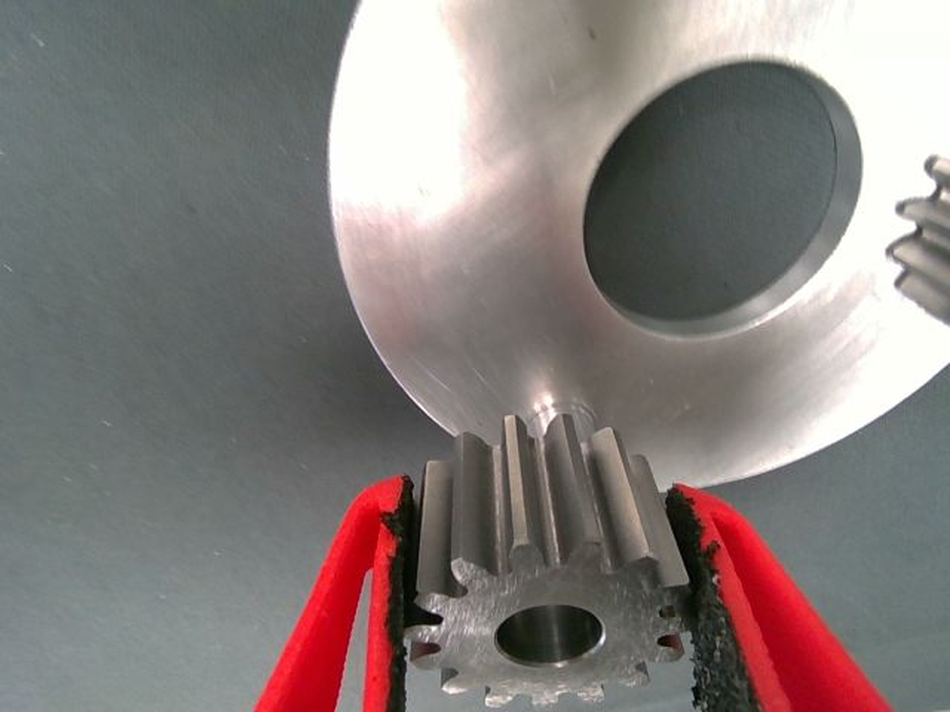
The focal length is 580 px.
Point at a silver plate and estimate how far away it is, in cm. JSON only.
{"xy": [480, 111], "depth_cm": 9.1}
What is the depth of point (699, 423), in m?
0.130
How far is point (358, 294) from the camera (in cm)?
10.5
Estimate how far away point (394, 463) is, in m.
0.136
